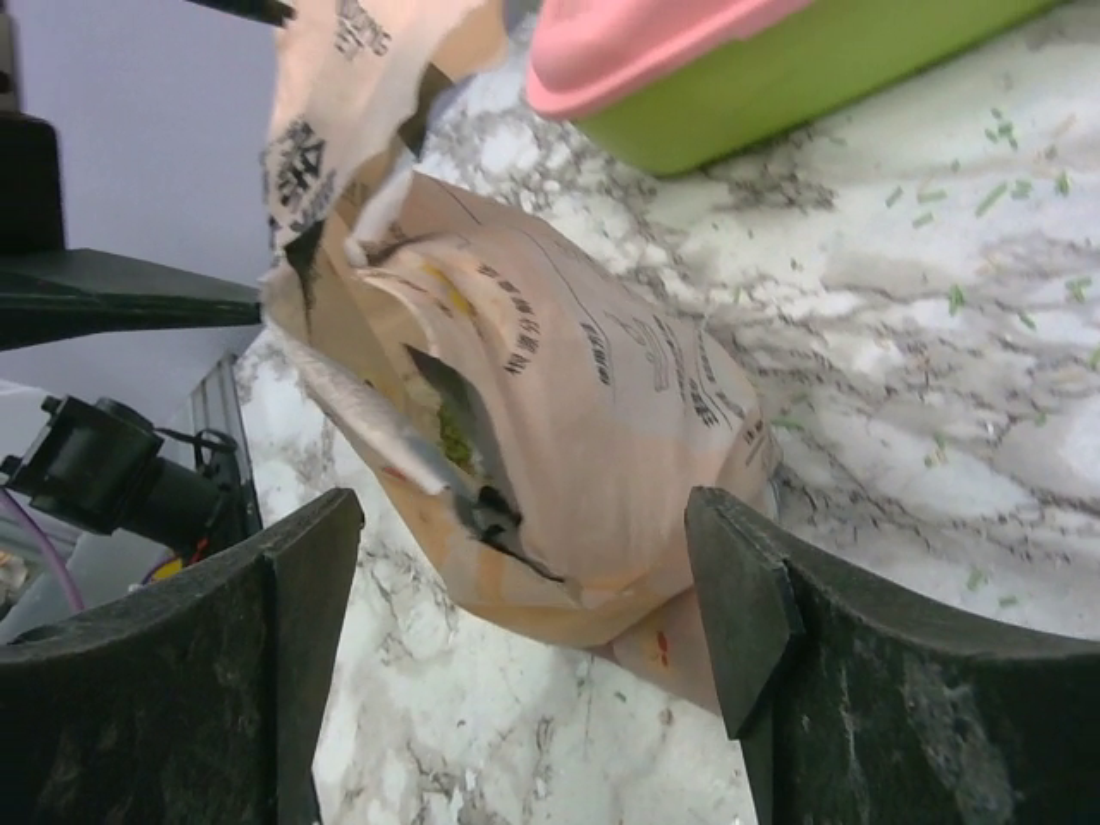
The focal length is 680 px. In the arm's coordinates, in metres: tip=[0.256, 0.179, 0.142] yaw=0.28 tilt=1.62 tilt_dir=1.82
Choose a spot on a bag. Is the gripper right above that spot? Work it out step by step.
Bag: pixel (490, 370)
Where the gripper would land: (539, 511)
Offset right in the picture ≈ 0.006 m, after correcting for the viewing angle (in raw pixels, the point is left of the landing spot)
Offset up in the picture ≈ 0.021 m
Picture right, in the arm's axes = (cos(yaw), sin(yaw)) = (cos(0.28), sin(0.28)) = (0.961, 0.276)
Picture up, in the arm's axes = (-sin(yaw), cos(yaw)) = (-0.276, 0.961)
Move = offset right * picture right + offset up * picture up = 0.006 * (0.961, 0.276) + 0.021 * (-0.276, 0.961) = (0.000, 0.022) m
Goal = tip + move = (0.256, 0.179) + (0.000, 0.022) = (0.256, 0.201) m
Length of the move = sqrt(0.000^2 + 0.022^2) = 0.022 m
Lined up (within 0.02 m)? 0.022 >= 0.02, so no
